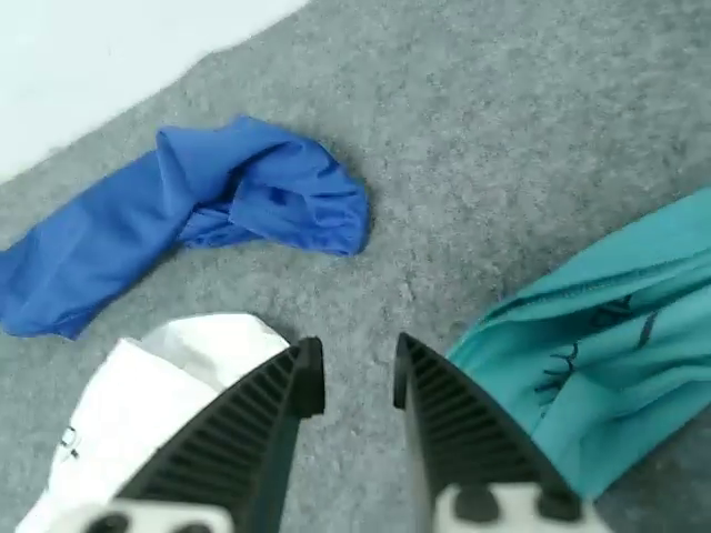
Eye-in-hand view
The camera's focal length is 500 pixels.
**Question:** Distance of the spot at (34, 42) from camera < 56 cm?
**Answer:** yes

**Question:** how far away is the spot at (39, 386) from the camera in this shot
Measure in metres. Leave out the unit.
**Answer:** 0.375

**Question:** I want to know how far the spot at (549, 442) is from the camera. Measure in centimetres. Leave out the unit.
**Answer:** 22.7

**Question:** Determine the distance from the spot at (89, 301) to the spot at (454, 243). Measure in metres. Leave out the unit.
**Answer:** 0.260

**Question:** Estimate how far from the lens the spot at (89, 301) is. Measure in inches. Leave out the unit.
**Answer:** 14.2

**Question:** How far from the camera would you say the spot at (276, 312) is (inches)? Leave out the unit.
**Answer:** 12.8

